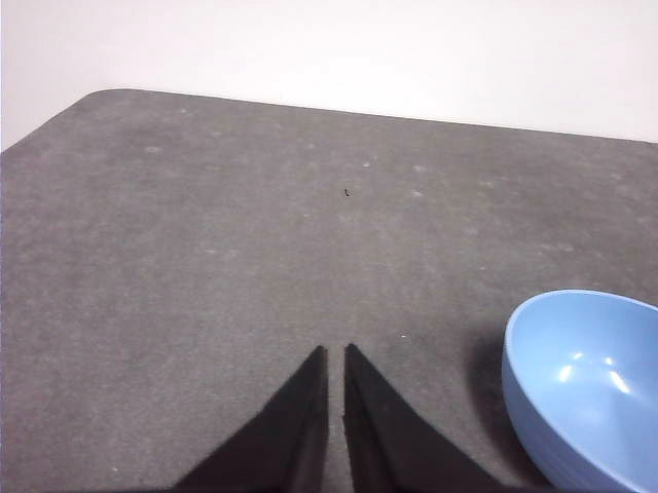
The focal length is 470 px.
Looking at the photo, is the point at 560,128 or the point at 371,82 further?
the point at 560,128

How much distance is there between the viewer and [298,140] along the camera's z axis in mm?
589

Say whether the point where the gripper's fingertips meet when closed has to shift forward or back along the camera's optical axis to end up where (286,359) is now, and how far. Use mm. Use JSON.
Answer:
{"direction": "forward", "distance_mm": 153}

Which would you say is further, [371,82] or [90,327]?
[371,82]

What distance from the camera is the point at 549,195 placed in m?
0.53

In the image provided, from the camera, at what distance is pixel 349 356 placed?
4.41 inches

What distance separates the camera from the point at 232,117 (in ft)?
2.07

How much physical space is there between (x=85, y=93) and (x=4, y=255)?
43.5cm

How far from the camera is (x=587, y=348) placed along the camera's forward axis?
0.28 metres

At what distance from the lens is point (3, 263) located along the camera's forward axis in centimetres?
32.2

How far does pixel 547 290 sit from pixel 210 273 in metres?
0.26

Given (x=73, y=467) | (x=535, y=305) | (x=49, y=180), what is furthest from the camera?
(x=49, y=180)

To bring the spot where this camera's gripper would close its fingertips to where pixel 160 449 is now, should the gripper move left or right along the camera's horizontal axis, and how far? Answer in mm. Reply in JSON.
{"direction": "left", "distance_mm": 84}

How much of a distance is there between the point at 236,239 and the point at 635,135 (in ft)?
2.31

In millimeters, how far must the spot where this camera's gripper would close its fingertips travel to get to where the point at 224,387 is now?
153

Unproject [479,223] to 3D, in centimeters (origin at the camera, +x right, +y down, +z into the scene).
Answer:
(13.9, -2.3, 45.4)

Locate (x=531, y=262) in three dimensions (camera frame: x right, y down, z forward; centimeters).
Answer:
(16.8, 1.3, 40.4)

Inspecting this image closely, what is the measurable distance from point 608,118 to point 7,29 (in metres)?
0.88

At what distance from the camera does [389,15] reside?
0.64m

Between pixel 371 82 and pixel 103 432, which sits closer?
pixel 103 432

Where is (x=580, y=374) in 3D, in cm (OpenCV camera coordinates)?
(14.4, 7.6, 27.8)

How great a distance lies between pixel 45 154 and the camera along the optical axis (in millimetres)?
469

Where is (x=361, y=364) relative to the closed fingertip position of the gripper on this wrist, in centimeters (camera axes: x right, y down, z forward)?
(0.5, -0.2, -1.5)

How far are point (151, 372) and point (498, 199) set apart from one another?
15.37 inches

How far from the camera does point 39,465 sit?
207mm

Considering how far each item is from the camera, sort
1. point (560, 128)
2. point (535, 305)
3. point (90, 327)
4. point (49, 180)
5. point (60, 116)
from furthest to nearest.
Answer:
1. point (560, 128)
2. point (60, 116)
3. point (49, 180)
4. point (90, 327)
5. point (535, 305)
